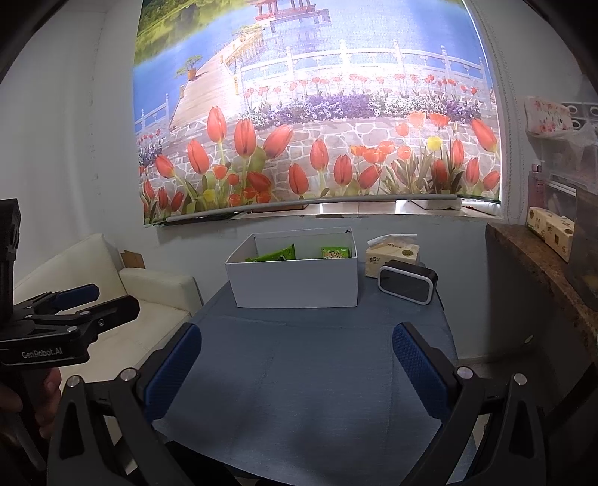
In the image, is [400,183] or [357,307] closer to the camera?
[357,307]

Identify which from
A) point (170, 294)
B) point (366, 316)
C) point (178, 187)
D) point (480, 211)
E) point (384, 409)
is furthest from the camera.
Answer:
point (170, 294)

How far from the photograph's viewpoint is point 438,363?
0.069 m

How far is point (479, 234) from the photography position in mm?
594

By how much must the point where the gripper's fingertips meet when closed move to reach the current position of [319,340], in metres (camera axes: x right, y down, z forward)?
(0.045, 0.117, 0.283)

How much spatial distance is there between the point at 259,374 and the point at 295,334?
11.5 cm

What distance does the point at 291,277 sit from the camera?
1.575ft

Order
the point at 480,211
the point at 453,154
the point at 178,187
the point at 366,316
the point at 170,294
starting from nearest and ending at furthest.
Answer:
the point at 366,316 < the point at 453,154 < the point at 480,211 < the point at 178,187 < the point at 170,294

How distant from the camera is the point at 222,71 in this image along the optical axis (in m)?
0.563

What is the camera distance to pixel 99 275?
0.962m

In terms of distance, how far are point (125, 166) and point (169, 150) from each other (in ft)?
1.435

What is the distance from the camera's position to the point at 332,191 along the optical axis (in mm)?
699

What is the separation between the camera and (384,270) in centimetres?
50.1

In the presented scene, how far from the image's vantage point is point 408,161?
604 mm

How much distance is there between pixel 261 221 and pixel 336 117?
1.461 ft

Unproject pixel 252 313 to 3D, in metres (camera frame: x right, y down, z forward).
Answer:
(-0.097, 0.127, 0.512)

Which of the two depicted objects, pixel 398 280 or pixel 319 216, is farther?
pixel 319 216

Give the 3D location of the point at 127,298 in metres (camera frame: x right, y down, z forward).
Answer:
(-0.121, 0.029, 0.132)

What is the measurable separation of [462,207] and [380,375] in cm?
72.9

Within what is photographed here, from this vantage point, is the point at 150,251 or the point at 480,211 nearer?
the point at 480,211

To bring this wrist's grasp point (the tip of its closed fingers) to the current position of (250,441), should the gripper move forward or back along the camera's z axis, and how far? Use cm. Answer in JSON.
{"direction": "forward", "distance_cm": 10.7}

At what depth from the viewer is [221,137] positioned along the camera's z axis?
67.9 cm

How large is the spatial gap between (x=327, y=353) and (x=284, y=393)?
108 millimetres

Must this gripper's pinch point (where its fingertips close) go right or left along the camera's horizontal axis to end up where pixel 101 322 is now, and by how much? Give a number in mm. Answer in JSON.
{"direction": "left", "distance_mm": 128}

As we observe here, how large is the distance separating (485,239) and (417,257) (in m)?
0.366

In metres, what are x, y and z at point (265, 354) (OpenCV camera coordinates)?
(-0.054, 0.176, 0.392)

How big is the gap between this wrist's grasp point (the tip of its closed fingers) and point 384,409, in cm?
25.2
